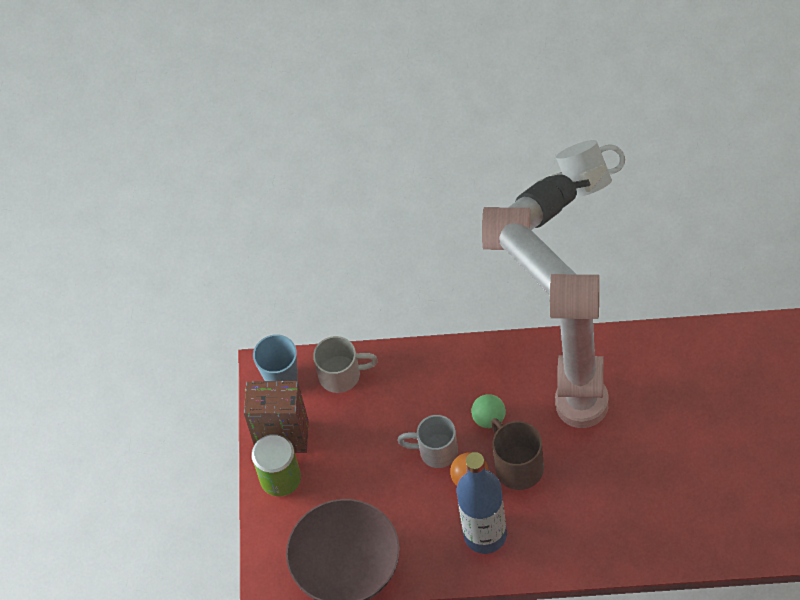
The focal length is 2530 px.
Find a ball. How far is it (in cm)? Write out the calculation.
Location: (487, 410)
Edge pixels: (474, 418), (502, 402)
Size in the image = √((502 - 474)² + (418 - 402)²) = 32 px
Real size ≈ 5.7 cm
Depth = focal length × real size / size in the image = 2530 × 5.7 / 32 = 450.7 cm
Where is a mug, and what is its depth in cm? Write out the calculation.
Location: (339, 364)
Edge pixels: (320, 342), (357, 379)
Size in the image = √((357 - 320)² + (379 - 342)²) = 52 px
Real size ≈ 9.6 cm
Depth = focal length × real size / size in the image = 2530 × 9.6 / 52 = 467.1 cm
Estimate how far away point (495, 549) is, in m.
4.42
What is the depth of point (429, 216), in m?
5.71
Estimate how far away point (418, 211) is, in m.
5.72
